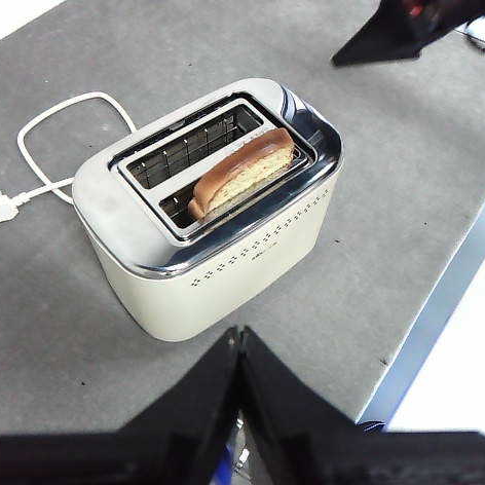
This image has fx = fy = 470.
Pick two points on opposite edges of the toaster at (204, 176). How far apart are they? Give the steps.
Physical size ≈ 21.2 cm
Edges: (169, 114), (268, 285)
Size in pixels = sqrt((268 - 169)^2 + (285 - 114)^2) = 198 px
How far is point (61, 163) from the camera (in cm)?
64.7
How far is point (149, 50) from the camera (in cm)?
77.4
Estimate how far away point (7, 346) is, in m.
0.515
